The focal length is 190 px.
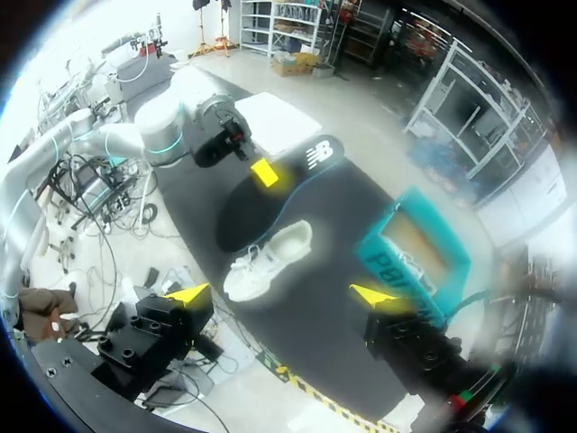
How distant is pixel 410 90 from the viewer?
9.911 ft

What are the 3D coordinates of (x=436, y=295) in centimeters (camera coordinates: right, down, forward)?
(59.0, 29.4, 50.4)

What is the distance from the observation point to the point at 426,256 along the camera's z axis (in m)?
0.582

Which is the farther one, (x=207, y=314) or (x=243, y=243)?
(x=243, y=243)

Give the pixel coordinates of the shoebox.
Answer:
(416,262)

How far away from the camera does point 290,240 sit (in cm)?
53.0

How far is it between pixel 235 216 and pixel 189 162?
21.64 inches

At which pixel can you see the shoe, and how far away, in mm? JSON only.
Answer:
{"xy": [268, 262], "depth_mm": 414}

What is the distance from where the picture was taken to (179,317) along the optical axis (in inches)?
2.67

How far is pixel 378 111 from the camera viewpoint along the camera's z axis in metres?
2.410

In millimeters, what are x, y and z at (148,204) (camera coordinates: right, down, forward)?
(-1209, -128, 1403)

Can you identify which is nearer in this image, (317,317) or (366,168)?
(317,317)

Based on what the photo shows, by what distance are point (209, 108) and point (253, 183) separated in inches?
6.80

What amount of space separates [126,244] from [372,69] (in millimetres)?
6084

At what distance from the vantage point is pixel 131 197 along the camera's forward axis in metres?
1.407

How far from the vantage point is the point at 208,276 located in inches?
20.38

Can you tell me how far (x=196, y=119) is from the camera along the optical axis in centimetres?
30.5

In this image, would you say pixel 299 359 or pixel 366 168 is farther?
pixel 366 168

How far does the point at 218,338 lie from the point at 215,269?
2.483 feet
